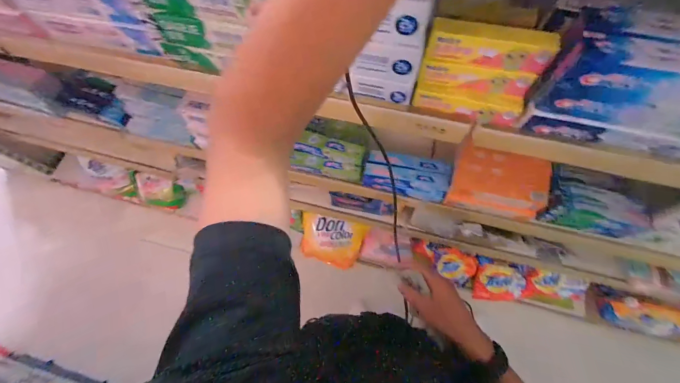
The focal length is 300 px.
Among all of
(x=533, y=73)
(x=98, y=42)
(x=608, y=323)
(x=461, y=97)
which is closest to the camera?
(x=533, y=73)

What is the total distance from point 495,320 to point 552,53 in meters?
1.30

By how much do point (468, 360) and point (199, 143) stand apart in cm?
91.1

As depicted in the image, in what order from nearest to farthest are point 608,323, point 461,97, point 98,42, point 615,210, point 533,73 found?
point 533,73
point 461,97
point 98,42
point 615,210
point 608,323

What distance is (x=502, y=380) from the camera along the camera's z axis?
1.392 feet

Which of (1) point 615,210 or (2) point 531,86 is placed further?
(1) point 615,210

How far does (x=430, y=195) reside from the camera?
0.77 metres

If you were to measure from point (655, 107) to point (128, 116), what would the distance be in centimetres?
106.9

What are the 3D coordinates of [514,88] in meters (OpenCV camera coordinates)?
(0.236, -0.139, 0.414)

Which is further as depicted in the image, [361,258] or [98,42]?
[361,258]

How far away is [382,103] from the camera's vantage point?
467 millimetres

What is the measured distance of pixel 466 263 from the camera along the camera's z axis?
129.4cm

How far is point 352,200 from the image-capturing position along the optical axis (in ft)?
3.42

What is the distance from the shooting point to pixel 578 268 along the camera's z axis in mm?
1037

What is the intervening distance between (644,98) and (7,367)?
6.598 ft

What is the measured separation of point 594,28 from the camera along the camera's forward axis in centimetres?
32.8

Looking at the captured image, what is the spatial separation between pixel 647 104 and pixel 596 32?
11.2cm

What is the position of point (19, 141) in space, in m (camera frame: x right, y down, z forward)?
(-1.458, -0.226, 1.386)

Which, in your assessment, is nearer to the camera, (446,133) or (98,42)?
(446,133)

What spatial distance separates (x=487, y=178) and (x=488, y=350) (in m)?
0.41

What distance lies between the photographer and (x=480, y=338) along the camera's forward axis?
1.463ft

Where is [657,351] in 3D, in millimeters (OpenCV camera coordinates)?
(1313, 662, 1261)

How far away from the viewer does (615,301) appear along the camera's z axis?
121.0 cm
